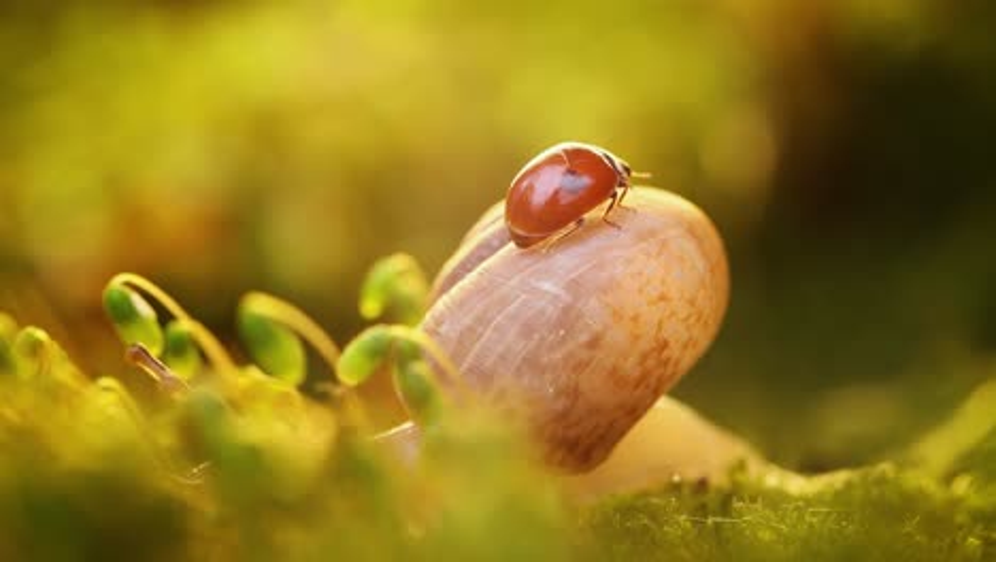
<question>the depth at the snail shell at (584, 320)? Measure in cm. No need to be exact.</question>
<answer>10 cm, roughly.</answer>
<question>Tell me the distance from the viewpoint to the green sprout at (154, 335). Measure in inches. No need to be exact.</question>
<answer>4 in, roughly.</answer>
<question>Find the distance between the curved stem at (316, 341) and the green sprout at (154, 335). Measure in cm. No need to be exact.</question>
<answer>It comes to 1 cm.</answer>
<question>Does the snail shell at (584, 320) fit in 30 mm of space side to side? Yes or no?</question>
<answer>Yes</answer>
